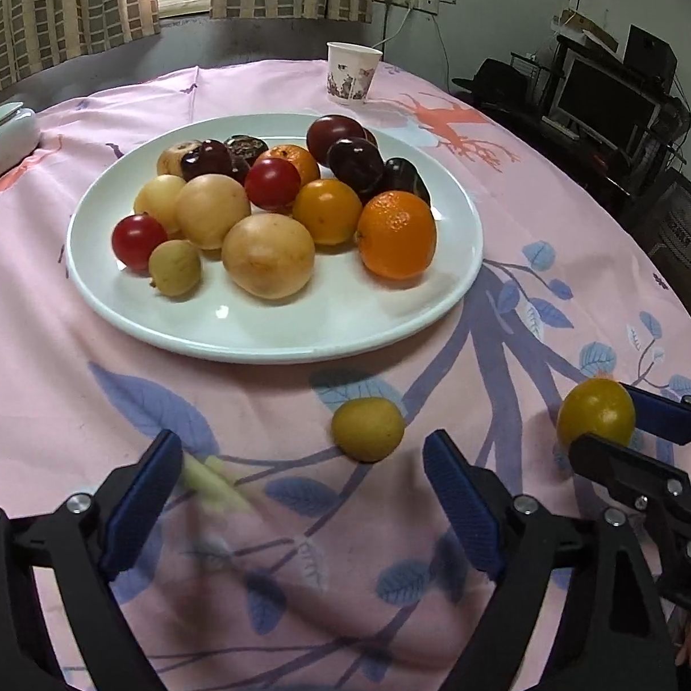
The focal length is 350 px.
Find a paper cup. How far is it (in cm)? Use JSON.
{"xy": [353, 71], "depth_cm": 34.2}
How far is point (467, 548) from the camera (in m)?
0.07
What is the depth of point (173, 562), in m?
0.10
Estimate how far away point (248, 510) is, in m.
0.12
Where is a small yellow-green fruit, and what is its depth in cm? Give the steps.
Pixel: (367, 429)
Edges: (342, 453), (393, 402)
Size in the image = sqrt((393 - 342)^2 + (453 - 402)^2) = 72 px
True size: about 2.7 cm
Distance = focal length * true size / size in the image = 350 * 2.7 / 72 = 13.1 cm
